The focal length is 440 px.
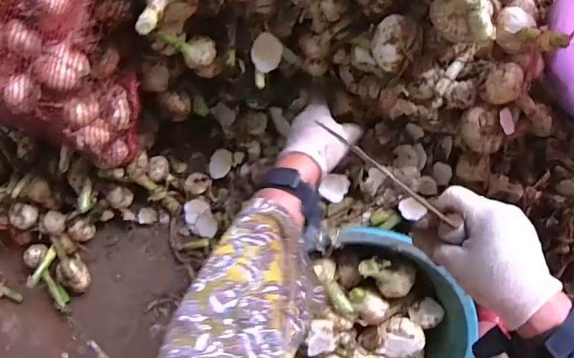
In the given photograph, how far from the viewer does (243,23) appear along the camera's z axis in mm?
476

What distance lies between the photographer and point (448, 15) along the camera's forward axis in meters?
0.40

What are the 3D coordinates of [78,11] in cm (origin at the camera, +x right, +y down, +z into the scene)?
(-21.6, -15.7, 38.4)

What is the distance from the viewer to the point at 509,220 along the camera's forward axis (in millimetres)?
303

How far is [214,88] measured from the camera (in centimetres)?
56.4

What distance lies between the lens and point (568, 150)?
1.721 feet

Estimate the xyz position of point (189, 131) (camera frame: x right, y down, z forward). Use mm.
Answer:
(-146, -68, 642)

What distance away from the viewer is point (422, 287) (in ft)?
1.89

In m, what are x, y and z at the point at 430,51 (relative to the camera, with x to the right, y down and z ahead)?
(0.162, -0.145, 0.470)

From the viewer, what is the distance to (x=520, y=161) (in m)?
0.56

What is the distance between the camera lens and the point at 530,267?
0.29 metres

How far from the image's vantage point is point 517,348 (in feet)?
0.99
